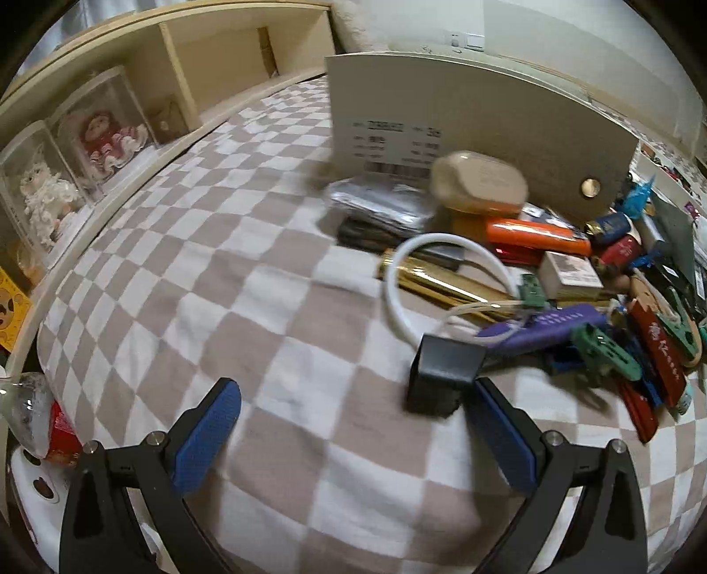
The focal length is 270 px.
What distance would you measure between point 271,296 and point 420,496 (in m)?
0.124

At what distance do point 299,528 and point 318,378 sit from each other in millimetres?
67

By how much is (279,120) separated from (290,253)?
0.340m

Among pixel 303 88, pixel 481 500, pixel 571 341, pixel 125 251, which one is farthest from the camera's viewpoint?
pixel 303 88

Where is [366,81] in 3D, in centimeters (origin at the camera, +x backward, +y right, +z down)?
(-14.4, 1.1, -15.7)

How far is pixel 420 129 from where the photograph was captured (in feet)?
0.546

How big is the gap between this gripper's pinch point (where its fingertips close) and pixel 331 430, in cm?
3.4

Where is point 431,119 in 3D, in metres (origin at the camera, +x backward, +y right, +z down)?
(-0.157, 0.057, -0.132)

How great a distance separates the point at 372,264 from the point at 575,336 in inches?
4.69

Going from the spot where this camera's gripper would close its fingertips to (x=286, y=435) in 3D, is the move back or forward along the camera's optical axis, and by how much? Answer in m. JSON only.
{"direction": "back", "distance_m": 0.029}

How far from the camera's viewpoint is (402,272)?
0.472 feet

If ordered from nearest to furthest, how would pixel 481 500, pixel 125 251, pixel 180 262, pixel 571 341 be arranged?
pixel 481 500 < pixel 571 341 < pixel 180 262 < pixel 125 251

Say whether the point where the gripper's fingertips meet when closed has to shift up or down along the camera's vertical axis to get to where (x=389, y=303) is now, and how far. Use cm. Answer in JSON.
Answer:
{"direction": "up", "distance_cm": 3.5}

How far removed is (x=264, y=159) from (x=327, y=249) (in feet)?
0.596

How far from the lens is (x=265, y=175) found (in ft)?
0.782

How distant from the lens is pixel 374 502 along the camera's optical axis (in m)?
0.082

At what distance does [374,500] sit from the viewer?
0.271 feet

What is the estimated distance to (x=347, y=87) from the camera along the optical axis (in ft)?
0.497

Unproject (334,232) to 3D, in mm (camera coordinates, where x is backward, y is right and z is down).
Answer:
(-177, -11, -47)

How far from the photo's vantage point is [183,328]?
138 mm

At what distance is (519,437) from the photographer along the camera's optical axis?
0.066 metres

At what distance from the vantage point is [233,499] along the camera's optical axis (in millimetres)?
84

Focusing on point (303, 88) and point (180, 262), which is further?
point (303, 88)

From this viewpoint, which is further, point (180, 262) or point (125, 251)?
point (125, 251)

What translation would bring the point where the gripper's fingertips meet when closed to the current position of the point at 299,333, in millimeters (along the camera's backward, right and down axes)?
(-1, -25, -20)

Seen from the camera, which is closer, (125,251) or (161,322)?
(161,322)

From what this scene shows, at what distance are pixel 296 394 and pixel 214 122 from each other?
51.9 centimetres
